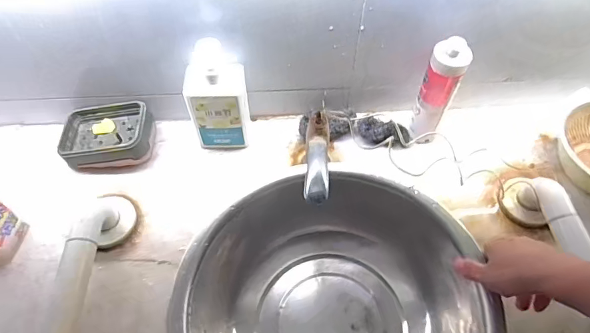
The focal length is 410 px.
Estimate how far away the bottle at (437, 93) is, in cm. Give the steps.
Edge pixels: (462, 37), (411, 137)
Actual size ~ 16.2 cm
Size in pixels = sqrt((462 - 411)**2 + (137 - 37)**2) = 112 px
Distance = focal length * actual size / size in pixels = 410 * 16.2 / 112 = 59.3 cm
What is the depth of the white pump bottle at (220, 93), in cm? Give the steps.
Edge pixels: (208, 37), (220, 148)
Actual size ~ 16.2 cm
Size in pixels = sqrt((220 - 208)**2 + (148 - 37)**2) = 112 px
Distance = focal length * actual size / size in pixels = 410 * 16.2 / 112 = 59.3 cm
